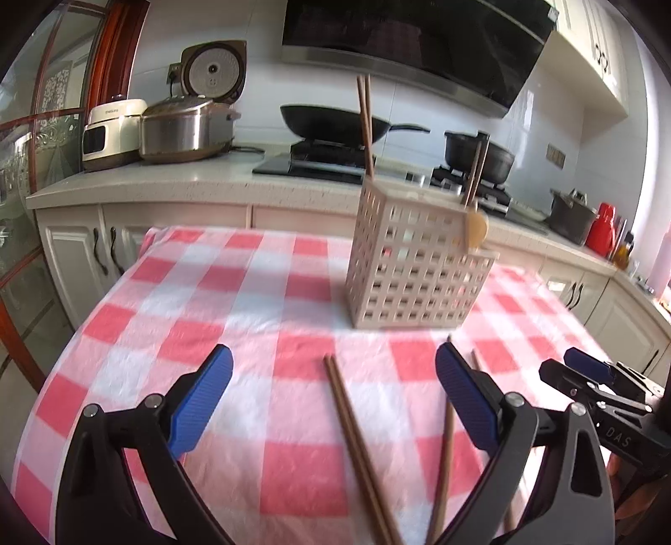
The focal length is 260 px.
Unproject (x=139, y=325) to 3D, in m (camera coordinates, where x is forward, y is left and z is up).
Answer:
(0.216, 0.208, -0.053)

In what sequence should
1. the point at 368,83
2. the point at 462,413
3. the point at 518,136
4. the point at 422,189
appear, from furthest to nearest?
the point at 518,136 → the point at 422,189 → the point at 368,83 → the point at 462,413

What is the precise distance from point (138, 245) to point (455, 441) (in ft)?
2.127

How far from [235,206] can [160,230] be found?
164 mm

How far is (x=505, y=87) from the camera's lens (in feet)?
2.084

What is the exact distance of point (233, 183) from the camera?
39.5 centimetres

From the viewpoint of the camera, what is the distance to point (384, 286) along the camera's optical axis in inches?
9.63

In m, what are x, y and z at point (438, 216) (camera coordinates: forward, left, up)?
(0.210, -0.091, 0.052)

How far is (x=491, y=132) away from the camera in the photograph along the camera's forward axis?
88.4 centimetres

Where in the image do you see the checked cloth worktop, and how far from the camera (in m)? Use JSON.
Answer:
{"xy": [260, 294], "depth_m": 0.303}

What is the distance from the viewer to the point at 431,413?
0.191 metres

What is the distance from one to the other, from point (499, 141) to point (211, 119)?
46.21 inches

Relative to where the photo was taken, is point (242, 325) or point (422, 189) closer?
point (242, 325)

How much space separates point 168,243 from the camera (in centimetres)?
37.2

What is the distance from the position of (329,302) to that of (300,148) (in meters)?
0.443

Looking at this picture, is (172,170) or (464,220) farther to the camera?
(172,170)

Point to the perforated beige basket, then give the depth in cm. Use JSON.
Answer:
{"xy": [415, 273], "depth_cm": 24.3}

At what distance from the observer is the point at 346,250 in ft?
1.443

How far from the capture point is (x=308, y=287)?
13.01 inches
